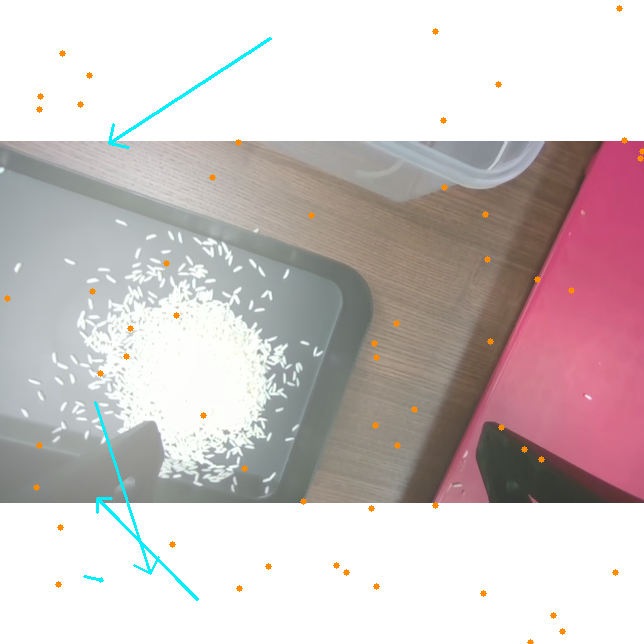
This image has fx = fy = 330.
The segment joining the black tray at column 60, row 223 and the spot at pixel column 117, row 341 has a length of 7.6 cm.
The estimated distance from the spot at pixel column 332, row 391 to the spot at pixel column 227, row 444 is 8.1 cm.
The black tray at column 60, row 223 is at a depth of 18.9 cm.
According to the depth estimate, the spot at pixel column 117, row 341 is 20.4 cm from the camera.
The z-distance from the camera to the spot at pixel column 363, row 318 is 21.4 cm.
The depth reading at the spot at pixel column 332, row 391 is 22.0 cm.
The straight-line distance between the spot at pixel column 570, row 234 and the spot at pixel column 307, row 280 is 18.3 cm.
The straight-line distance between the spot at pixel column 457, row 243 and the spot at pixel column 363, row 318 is 8.1 cm.
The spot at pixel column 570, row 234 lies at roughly 22.1 cm from the camera.
